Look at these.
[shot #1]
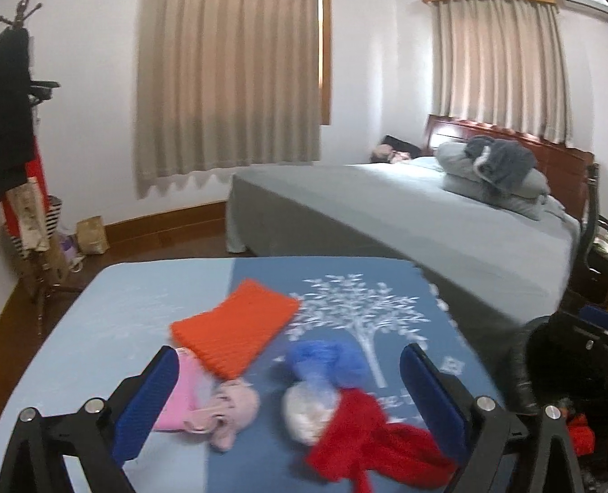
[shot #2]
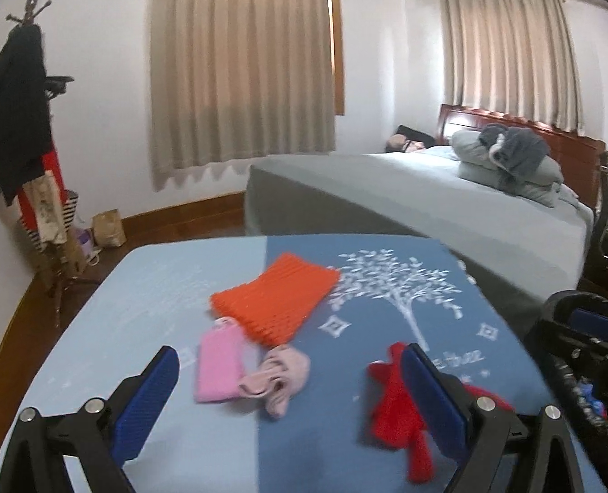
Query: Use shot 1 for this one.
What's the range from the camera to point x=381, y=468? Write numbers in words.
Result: One hundred fifty-seven millimetres
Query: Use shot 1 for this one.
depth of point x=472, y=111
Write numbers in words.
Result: Two thousand one millimetres
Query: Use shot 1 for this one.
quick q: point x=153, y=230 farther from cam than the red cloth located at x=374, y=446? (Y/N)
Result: Y
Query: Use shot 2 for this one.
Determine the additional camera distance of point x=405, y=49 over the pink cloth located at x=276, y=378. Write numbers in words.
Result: Two thousand two hundred sixty-three millimetres
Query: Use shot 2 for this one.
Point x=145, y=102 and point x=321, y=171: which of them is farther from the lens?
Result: Point x=145, y=102
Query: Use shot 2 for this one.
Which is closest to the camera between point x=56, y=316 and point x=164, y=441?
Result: Point x=164, y=441
